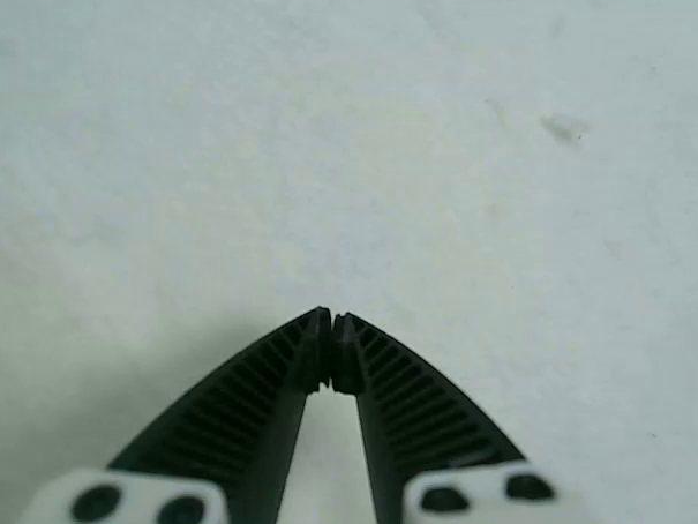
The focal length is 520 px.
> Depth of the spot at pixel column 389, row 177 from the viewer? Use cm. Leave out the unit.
15.7
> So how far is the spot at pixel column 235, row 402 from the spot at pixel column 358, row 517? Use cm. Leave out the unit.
7.0
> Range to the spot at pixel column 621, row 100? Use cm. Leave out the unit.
17.0
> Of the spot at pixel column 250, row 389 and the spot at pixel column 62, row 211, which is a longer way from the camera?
spot at pixel column 62, row 211
